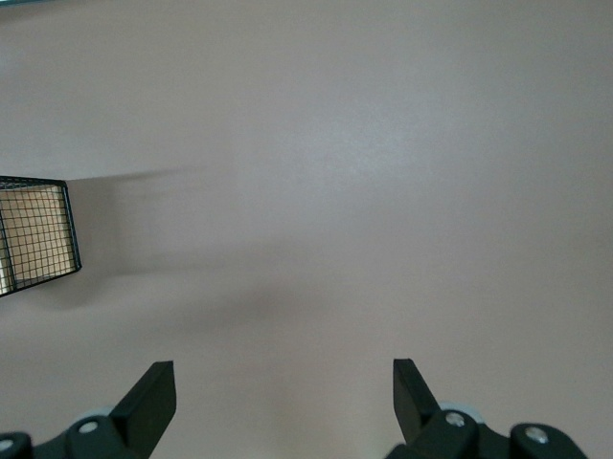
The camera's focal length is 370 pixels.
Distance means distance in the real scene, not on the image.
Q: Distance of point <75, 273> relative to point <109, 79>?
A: roughly 33.8 cm
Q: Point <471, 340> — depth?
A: roughly 65.3 cm
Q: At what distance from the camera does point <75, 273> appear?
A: roughly 64.5 cm
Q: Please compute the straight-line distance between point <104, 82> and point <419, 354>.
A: roughly 71.1 cm
